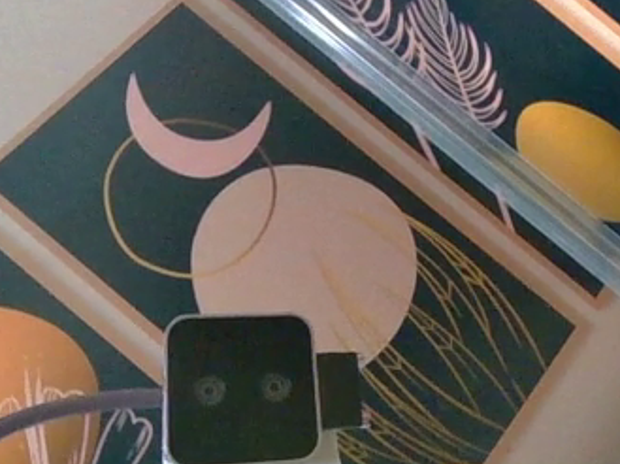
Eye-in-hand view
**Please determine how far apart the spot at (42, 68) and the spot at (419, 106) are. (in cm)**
43.1 centimeters

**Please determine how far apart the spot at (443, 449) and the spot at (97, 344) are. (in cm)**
38.2 centimeters

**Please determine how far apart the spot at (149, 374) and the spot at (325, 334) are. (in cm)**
18.8 centimeters

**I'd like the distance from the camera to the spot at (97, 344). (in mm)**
782 millimeters

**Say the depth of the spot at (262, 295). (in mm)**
820 millimeters

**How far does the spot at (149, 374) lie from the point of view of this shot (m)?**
0.779 meters

